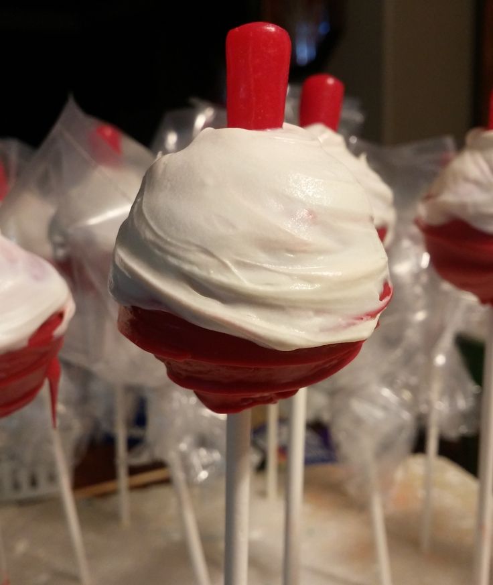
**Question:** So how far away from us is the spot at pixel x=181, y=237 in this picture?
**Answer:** The spot at pixel x=181, y=237 sits 15.3cm from the camera.

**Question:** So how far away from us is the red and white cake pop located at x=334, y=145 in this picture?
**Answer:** The red and white cake pop located at x=334, y=145 sits 20.4cm from the camera.

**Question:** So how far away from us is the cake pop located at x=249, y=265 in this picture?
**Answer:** The cake pop located at x=249, y=265 sits 15.2cm from the camera.

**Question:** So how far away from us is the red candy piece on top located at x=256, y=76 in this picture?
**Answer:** The red candy piece on top located at x=256, y=76 sits 16.1cm from the camera.

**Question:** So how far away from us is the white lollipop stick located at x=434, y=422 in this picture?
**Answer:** The white lollipop stick located at x=434, y=422 sits 27.3cm from the camera.

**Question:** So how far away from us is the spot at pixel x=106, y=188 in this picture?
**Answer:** The spot at pixel x=106, y=188 sits 22.7cm from the camera.

